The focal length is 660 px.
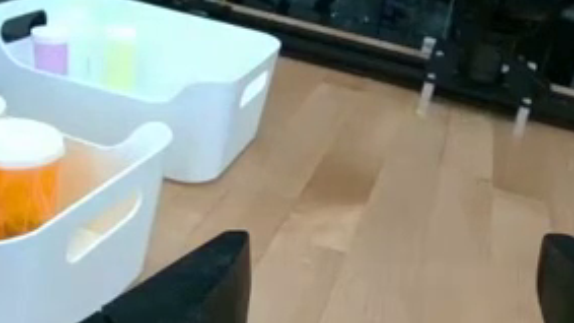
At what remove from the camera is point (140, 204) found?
12.87 inches

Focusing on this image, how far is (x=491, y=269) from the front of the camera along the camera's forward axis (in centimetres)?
43.5

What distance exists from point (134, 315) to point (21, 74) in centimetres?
42.5

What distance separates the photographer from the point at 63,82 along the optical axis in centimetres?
45.0

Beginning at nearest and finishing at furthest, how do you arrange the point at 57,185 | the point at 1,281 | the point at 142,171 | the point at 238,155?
the point at 1,281
the point at 142,171
the point at 57,185
the point at 238,155

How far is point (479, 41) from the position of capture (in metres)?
0.698

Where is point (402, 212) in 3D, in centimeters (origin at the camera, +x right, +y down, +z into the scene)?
(8.7, 3.8, 48.6)

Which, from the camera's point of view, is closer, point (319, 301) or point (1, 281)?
point (1, 281)

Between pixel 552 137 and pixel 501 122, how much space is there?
55mm

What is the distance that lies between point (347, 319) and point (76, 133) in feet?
0.755

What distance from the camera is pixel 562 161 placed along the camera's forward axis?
2.040 feet

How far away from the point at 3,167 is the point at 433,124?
0.440 meters

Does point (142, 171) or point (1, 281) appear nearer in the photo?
point (1, 281)

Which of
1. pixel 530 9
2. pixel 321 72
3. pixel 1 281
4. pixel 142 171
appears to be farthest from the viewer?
pixel 321 72

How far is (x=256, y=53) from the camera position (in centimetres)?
53.3

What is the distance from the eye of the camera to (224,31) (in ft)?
1.792

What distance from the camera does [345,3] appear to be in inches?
103.29

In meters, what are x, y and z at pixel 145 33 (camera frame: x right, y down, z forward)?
(-0.119, -0.108, 0.565)

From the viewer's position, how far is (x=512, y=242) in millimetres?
470

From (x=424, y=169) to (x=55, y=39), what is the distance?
0.313m

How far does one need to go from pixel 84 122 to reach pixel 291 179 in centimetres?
15.4

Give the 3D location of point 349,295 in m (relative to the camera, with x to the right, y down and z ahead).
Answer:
(0.038, 0.079, 0.388)
